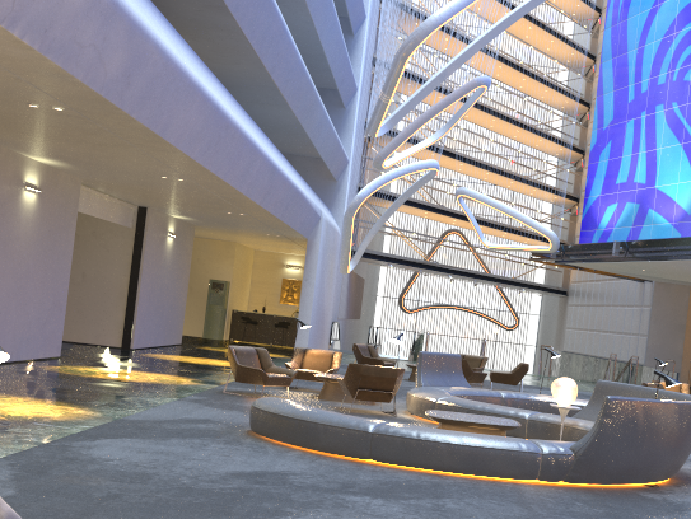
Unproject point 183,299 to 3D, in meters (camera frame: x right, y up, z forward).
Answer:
(-4.55, -1.16, 32.66)

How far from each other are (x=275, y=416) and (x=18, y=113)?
16.7 ft

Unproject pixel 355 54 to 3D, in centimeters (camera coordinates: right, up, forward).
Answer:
(40, 721, 4026)

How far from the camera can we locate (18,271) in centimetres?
1954

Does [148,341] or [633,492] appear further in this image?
[148,341]

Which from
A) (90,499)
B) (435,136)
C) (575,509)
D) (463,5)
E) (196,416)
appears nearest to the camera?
(90,499)

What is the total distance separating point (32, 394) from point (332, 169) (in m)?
23.5

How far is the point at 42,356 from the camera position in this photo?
69.5ft

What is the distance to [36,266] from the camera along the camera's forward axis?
20369 mm

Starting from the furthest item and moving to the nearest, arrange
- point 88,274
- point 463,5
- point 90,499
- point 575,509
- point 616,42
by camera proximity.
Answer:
point 616,42, point 88,274, point 463,5, point 575,509, point 90,499

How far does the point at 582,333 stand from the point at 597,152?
56.1 feet

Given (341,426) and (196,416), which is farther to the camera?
(196,416)

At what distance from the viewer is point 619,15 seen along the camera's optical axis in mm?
41104

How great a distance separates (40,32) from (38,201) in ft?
34.6

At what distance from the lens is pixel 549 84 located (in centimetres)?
5720

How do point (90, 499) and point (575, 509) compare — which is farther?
point (575, 509)

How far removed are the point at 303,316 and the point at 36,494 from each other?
24660mm

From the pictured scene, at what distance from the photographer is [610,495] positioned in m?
11.1

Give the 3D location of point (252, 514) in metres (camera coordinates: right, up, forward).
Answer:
(-0.67, -1.84, 8.17)

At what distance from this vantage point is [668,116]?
119ft

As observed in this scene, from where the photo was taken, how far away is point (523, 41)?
5475cm

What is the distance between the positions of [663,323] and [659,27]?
44.5 ft

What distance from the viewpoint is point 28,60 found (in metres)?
10.7
